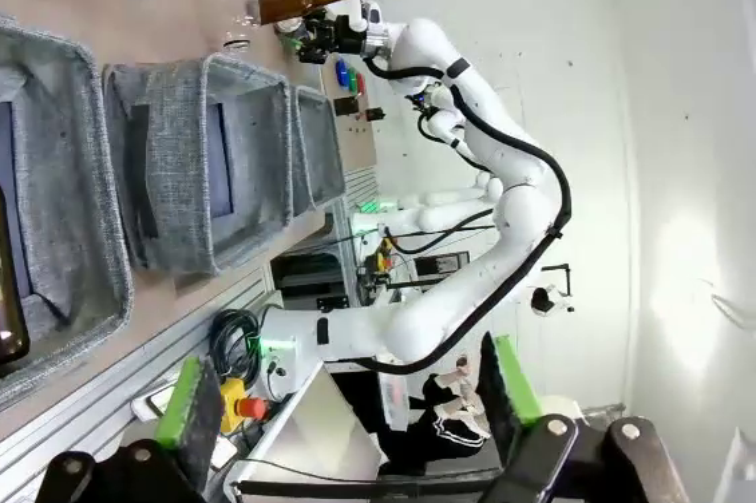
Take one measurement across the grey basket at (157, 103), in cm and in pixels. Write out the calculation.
Real span ≈ 21.0 cm
Opposite edges: (193, 60), (218, 272)
Span in the image = √((218 - 193)² + (272 - 60)²) = 213 px
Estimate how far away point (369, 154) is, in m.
2.97
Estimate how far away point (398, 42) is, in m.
0.98
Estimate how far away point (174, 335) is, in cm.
76.5
